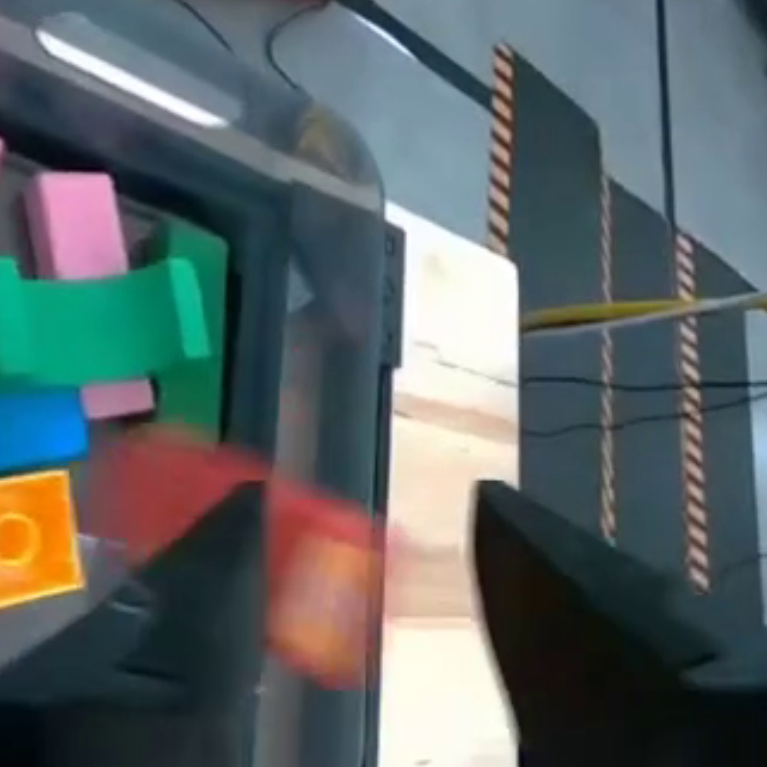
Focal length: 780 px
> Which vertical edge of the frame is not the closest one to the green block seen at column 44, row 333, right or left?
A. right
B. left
A.
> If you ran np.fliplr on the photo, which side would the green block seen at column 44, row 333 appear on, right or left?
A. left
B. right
B.
